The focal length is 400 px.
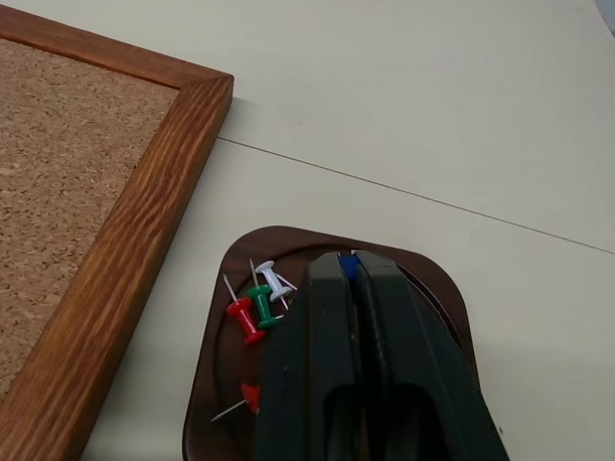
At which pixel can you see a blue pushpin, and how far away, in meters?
(345, 262), 0.091 meters

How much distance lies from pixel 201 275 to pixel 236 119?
81 millimetres

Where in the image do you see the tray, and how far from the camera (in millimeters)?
(215, 370), 113 millimeters

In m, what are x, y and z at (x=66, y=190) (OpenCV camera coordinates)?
(-0.080, -0.013, 0.130)

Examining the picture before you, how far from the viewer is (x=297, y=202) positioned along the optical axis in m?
0.166

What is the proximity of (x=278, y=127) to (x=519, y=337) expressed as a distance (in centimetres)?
13.9

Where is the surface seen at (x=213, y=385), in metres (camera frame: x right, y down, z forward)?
(-0.026, 0.044, 0.110)

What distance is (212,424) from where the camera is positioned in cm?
10.5

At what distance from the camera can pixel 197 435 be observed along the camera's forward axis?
0.102 meters

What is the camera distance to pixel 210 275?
0.455 ft

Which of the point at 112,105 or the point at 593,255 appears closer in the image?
the point at 112,105

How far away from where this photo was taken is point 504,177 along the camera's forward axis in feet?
0.709

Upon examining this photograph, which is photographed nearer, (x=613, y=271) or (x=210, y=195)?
(x=210, y=195)

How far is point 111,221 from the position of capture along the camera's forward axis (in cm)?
12.6

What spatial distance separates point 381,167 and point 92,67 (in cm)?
13.6

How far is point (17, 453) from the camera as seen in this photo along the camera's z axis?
0.292 feet

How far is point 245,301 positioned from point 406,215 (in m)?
0.091

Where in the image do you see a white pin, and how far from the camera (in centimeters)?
[274, 281], 12.9 centimeters

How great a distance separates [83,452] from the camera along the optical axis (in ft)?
0.334

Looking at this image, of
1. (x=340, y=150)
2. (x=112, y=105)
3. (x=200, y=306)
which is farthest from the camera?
(x=340, y=150)
